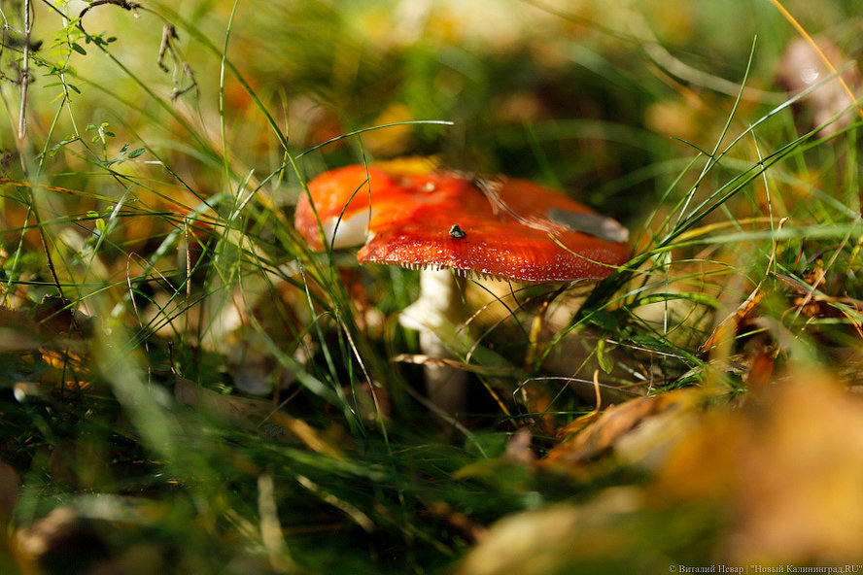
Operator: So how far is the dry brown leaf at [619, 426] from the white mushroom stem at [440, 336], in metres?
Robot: 0.091 meters
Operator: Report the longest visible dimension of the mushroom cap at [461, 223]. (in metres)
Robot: 0.122 meters
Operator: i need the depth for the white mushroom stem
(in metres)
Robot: 0.241 meters
